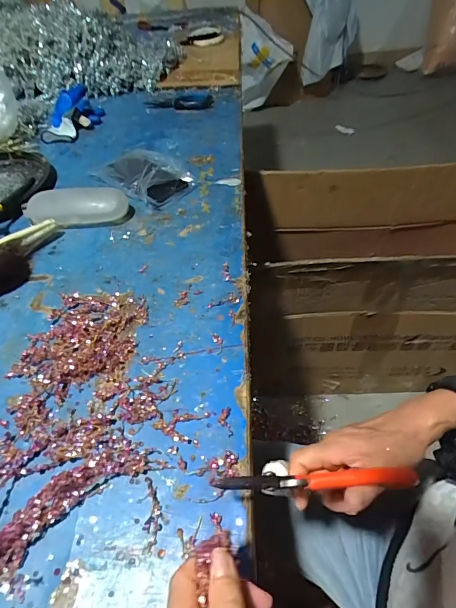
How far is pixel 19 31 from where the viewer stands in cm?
90.1

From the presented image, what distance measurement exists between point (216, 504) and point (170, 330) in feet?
0.655

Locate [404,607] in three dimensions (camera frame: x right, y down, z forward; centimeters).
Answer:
(14.8, 25.4, 30.5)

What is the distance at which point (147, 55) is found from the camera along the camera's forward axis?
1.013 m

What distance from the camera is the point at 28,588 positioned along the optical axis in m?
0.292

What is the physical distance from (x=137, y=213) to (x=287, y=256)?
24.15 inches

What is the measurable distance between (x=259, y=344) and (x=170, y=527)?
64.0 cm

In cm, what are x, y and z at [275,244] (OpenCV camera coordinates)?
(14.1, -17.7, 108.8)

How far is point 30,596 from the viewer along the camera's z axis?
28.9 centimetres

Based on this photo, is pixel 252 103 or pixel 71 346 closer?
pixel 71 346

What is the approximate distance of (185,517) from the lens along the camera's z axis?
0.317m

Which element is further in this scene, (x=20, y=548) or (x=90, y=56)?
(x=90, y=56)

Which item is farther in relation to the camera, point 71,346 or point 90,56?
point 90,56

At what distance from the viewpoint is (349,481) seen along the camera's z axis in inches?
10.92

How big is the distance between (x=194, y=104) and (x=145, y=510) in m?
0.856

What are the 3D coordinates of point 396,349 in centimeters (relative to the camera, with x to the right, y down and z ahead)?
(43.1, 11.8, 93.3)

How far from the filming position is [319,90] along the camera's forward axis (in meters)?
2.187

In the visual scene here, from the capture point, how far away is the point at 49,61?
918mm

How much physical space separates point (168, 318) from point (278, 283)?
13.58 inches

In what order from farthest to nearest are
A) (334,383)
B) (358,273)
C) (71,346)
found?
(334,383)
(358,273)
(71,346)

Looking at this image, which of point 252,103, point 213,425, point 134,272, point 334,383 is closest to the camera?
point 213,425

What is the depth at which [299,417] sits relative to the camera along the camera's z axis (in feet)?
3.558

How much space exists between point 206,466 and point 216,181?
0.488m
